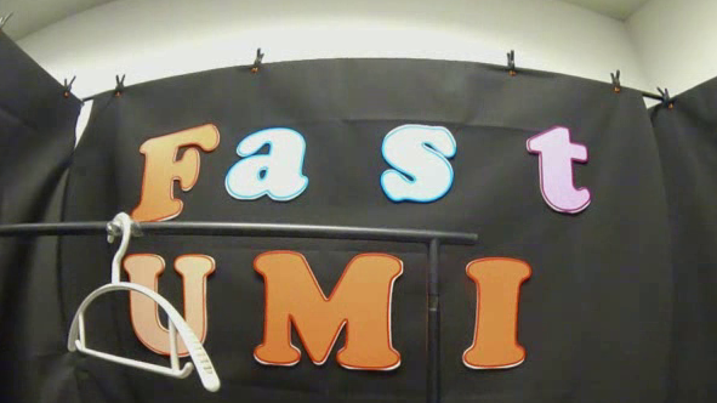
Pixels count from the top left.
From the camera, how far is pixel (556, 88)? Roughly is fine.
111 cm
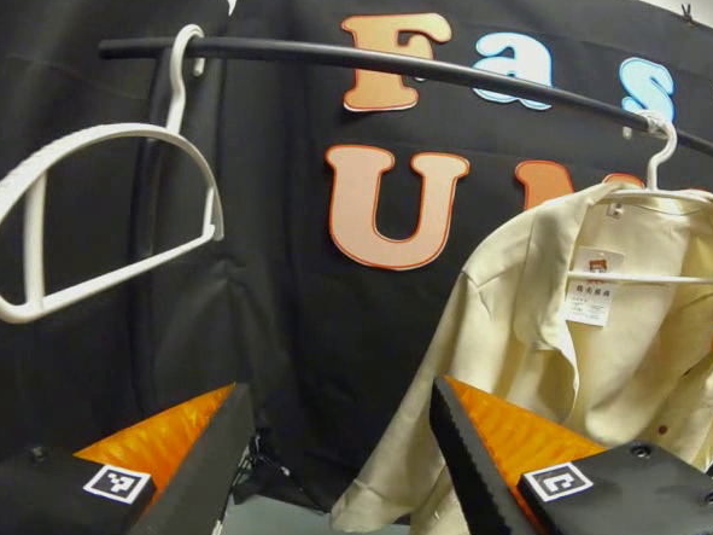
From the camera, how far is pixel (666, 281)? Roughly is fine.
31 cm
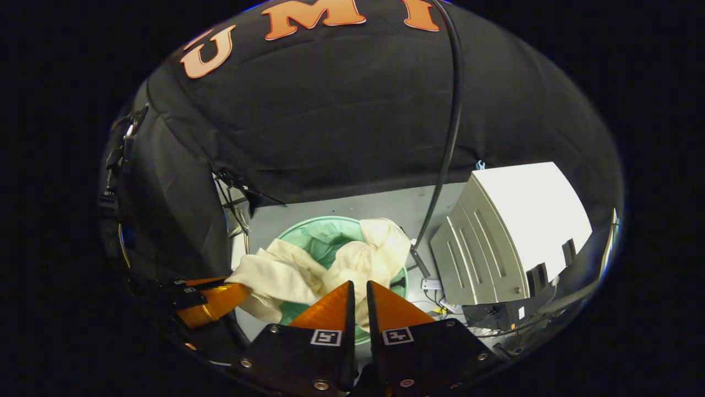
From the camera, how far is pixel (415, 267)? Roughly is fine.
89 cm
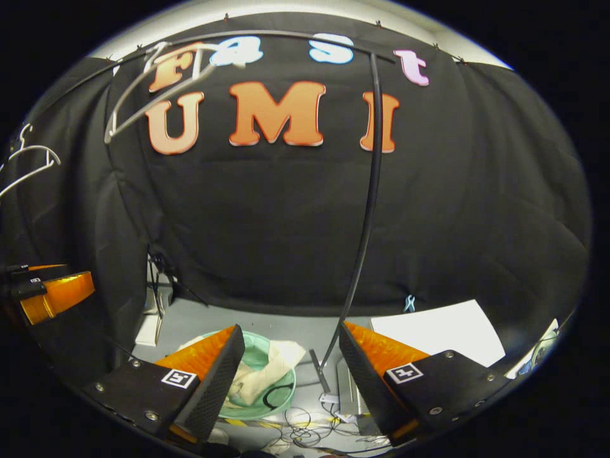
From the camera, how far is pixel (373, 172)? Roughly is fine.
39 cm
